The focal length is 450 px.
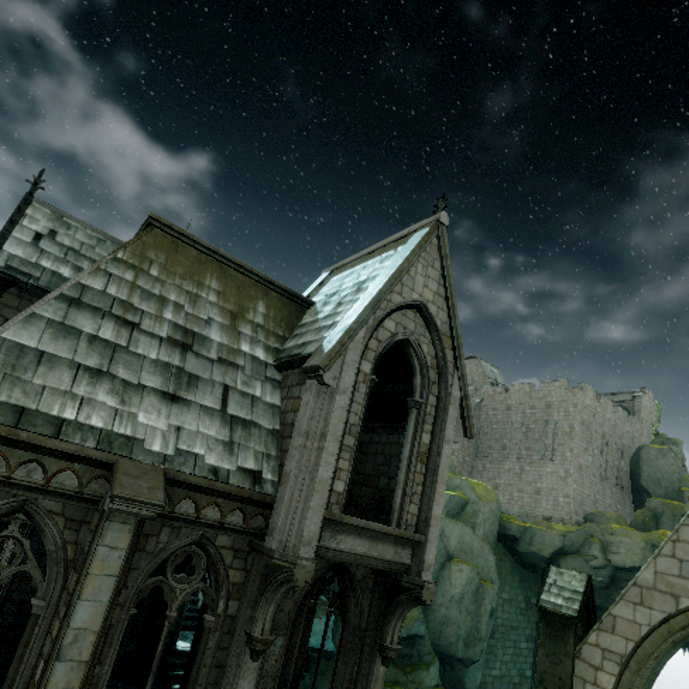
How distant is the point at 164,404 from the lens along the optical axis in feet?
29.9

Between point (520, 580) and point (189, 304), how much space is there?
32914 mm

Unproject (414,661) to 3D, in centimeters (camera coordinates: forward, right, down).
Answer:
(2525, 397, 1829)

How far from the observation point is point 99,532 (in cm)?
734

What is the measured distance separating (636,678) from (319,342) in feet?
36.5

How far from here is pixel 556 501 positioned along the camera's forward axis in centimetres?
3673

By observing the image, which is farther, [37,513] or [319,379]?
[319,379]

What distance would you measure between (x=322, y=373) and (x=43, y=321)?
5592mm

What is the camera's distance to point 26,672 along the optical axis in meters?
6.76

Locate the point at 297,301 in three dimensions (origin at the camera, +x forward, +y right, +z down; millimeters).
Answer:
(14016, -1507, -1301)

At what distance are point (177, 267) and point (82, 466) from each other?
572 centimetres

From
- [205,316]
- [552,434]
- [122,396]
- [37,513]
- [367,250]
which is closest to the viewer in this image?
[37,513]

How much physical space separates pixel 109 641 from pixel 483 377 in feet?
169

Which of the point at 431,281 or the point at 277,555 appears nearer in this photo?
the point at 277,555

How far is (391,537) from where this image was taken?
34.3 ft

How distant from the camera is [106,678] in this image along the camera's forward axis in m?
7.44

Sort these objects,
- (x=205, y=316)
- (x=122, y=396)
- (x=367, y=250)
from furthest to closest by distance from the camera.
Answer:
1. (x=367, y=250)
2. (x=205, y=316)
3. (x=122, y=396)

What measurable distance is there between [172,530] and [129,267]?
6011 millimetres

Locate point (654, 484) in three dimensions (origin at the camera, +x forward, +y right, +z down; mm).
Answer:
(41087, 27280, 12555)

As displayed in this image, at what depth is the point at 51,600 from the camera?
7.17m

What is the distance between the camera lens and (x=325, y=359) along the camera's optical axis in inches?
386

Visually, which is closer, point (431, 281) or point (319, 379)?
point (319, 379)

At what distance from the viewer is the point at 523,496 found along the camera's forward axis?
39.0 metres
